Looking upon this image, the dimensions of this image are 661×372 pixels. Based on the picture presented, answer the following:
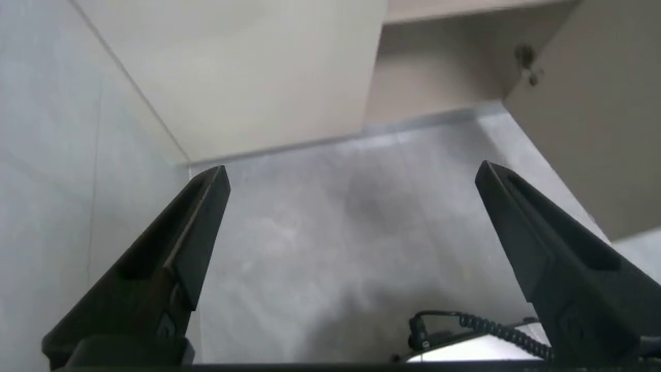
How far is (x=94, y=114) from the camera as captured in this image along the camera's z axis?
0.454 metres

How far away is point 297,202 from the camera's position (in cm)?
83.7

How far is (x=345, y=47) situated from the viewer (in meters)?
0.549

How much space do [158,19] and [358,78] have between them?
0.336m

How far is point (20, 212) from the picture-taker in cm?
30.4

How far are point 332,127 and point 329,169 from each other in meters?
0.145

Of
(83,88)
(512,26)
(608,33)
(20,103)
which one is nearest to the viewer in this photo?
(20,103)

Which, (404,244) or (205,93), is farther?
(404,244)

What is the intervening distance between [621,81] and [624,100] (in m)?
0.034

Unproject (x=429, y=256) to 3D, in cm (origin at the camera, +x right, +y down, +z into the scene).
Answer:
(23.3, 15.6, 79.1)

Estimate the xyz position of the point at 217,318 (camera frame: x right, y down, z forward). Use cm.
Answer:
(-23.7, 27.3, 71.6)

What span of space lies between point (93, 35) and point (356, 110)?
0.462 m

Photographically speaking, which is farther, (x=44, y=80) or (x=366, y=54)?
(x=366, y=54)

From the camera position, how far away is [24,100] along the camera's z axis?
329mm

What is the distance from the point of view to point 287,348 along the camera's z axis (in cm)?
69.5

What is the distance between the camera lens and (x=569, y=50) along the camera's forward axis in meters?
0.633

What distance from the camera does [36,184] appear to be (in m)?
0.328

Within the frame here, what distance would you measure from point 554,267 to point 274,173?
0.805 meters

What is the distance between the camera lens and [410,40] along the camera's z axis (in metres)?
0.873

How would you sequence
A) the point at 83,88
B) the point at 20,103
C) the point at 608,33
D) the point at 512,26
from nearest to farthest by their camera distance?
1. the point at 20,103
2. the point at 83,88
3. the point at 608,33
4. the point at 512,26

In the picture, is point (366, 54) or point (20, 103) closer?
point (20, 103)

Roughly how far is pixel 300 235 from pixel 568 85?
2.094ft

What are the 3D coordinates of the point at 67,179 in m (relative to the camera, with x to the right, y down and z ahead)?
(-0.293, -0.012, 0.377)
